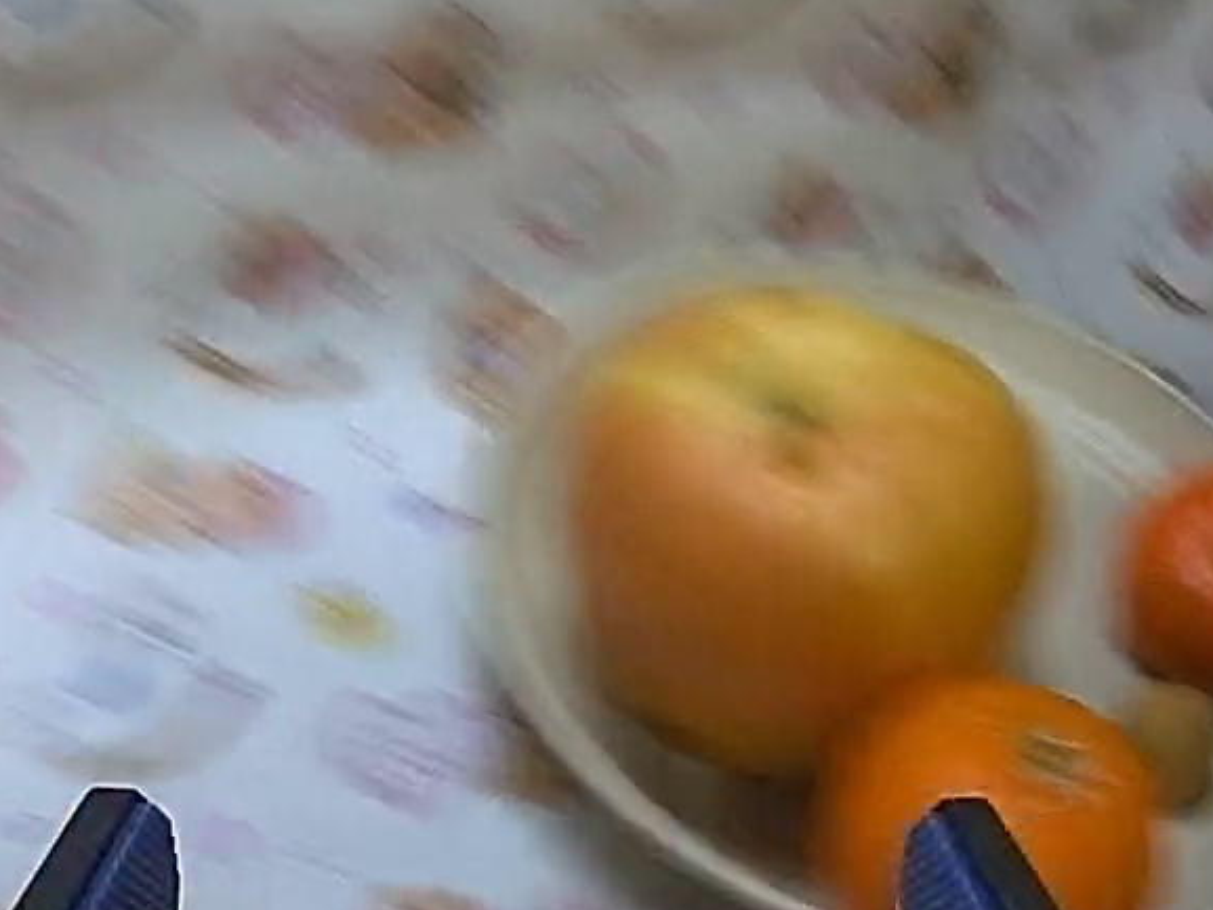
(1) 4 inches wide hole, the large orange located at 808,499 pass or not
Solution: Yep.
